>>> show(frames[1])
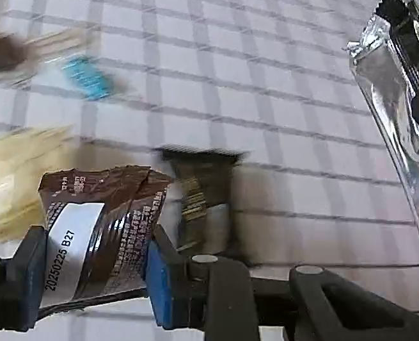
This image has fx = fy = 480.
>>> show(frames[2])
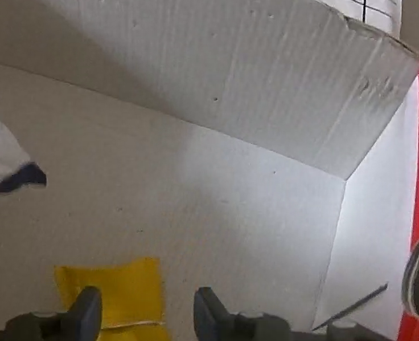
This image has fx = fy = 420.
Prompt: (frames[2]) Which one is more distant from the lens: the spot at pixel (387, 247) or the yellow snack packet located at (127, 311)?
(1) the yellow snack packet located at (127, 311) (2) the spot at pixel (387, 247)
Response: (1)

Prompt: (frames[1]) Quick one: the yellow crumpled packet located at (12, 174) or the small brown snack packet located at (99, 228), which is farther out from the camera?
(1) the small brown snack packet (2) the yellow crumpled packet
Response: (2)

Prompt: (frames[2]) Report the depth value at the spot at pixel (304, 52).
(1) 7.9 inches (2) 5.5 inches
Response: (1)

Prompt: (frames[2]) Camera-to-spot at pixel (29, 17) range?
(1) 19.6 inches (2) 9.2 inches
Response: (2)

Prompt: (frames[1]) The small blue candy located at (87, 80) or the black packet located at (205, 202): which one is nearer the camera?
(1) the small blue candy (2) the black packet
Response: (2)

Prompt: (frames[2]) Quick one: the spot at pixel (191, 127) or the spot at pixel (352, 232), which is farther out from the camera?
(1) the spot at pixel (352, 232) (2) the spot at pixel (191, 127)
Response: (2)

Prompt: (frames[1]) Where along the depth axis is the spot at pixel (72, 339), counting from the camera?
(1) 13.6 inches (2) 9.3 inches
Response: (2)

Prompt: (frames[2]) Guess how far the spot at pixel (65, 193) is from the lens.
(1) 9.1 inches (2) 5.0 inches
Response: (1)

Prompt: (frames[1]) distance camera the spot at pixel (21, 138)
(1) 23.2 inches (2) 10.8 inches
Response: (2)

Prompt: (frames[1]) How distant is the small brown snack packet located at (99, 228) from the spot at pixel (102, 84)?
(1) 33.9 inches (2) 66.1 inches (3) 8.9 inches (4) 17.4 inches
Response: (3)

